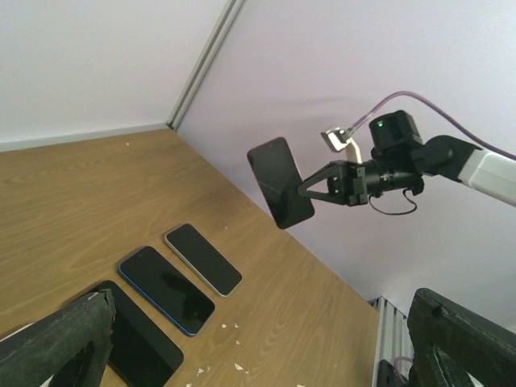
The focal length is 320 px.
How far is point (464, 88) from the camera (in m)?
0.611
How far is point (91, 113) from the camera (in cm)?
62.4
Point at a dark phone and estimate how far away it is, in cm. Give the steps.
Location: (271, 160)
Edge pixels: (264, 144), (297, 223)
Size in pixels = √((297 - 264)² + (223 - 144)²) = 86 px
Physical size ≈ 14.2 cm
Depth = focal length · physical size / size in pixels = 320 · 14.2 / 86 = 52.8 cm
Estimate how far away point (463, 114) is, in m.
0.624
